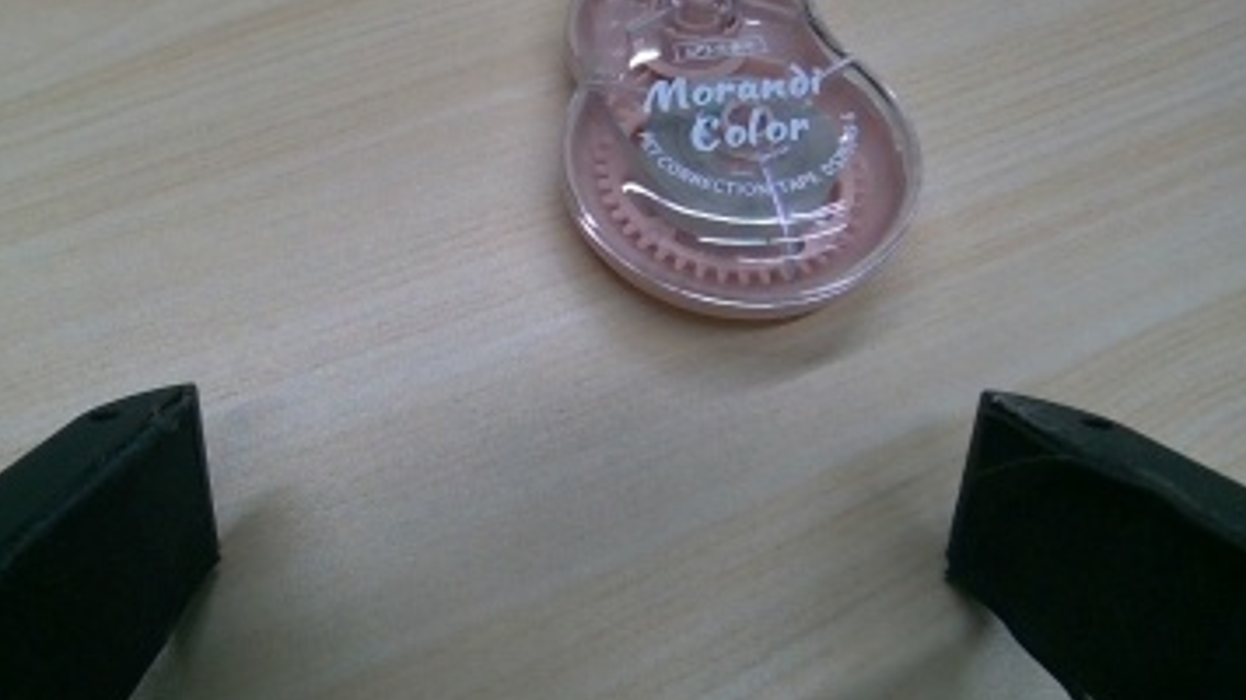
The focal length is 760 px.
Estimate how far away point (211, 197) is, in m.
0.121
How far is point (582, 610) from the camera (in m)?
0.092
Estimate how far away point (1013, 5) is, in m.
0.140
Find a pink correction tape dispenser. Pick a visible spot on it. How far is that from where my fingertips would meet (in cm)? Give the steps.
Where the fingertips would meet: pixel (579, 428), depth ≈ 11.4 cm
Pink correction tape dispenser: pixel (743, 159), depth ≈ 10.2 cm
Forward = object depth - fingertip depth = 10.2 - 11.4 = -1.2 cm
Right of the fingertips ≈ 2.1 cm
Down from the fingertips ≈ -3.7 cm
Total distance = √(forward² + right² + down²) = √((-1.2)² + 2.1² + (-3.7)²) = 4.4 cm
